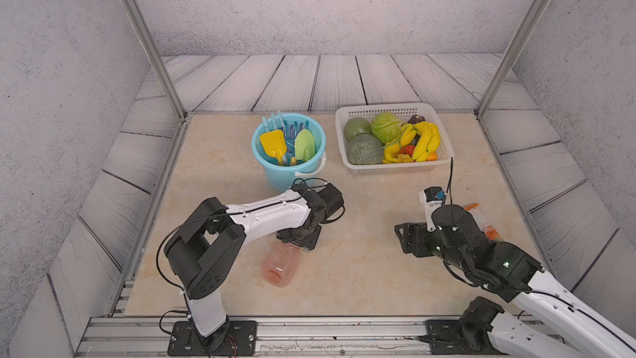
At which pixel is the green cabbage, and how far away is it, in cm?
(386, 127), 100.7 cm
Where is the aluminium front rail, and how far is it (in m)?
(349, 338), 0.757 m
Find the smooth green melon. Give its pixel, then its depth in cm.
(354, 126), 109.0 cm
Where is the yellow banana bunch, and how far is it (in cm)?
(429, 141), 98.8 cm
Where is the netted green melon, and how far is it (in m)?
(363, 148), 0.973 m
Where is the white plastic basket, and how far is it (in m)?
(428, 111), 1.104 m
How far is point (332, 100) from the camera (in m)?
1.24
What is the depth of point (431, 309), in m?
0.79
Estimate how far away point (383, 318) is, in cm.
77.5
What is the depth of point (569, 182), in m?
0.85
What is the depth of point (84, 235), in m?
0.75
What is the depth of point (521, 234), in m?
0.92
